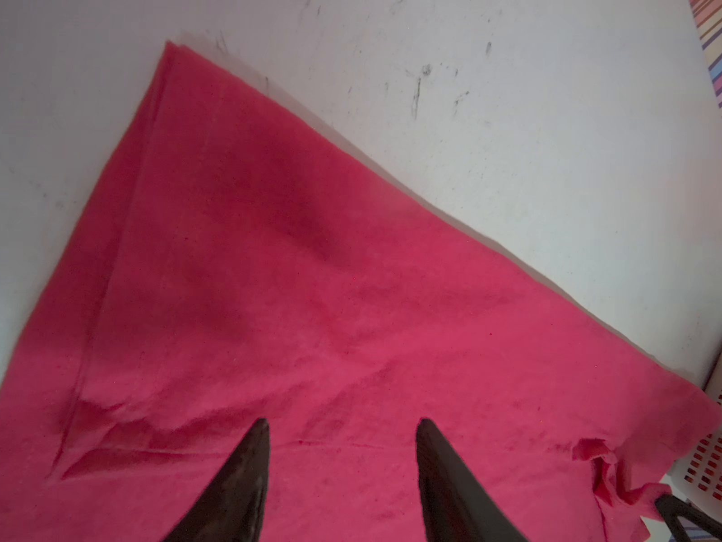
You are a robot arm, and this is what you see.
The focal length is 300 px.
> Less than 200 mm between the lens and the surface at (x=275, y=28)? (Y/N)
Y
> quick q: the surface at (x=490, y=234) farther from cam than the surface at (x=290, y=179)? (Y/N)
Y
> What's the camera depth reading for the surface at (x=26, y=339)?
approximately 90 mm
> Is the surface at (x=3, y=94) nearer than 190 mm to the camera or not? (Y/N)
Y
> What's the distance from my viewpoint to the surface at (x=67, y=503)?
approximately 103 mm
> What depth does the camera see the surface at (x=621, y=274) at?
approximately 283 mm
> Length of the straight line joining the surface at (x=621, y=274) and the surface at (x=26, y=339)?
approximately 388 mm
